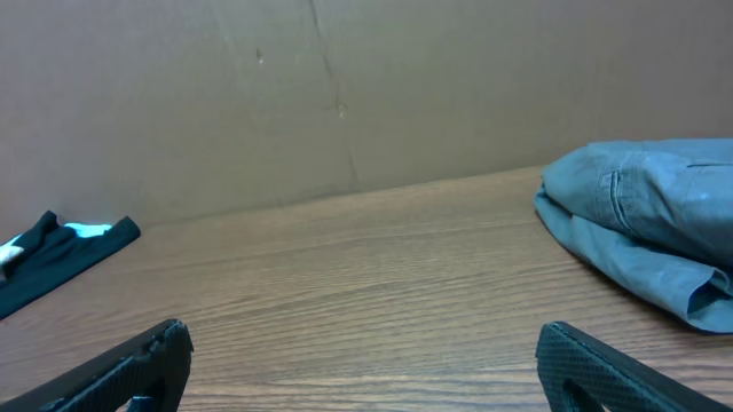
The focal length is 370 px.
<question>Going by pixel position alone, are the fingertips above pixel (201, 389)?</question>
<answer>Yes.</answer>
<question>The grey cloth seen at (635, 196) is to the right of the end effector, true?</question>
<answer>Yes</answer>
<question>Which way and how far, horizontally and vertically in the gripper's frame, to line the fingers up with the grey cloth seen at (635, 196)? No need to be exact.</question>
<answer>It's 9 in to the right and 2 in down.</answer>
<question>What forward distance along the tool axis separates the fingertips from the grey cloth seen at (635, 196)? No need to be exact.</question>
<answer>About 9 in, forward only.</answer>
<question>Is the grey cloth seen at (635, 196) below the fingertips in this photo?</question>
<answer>No.</answer>
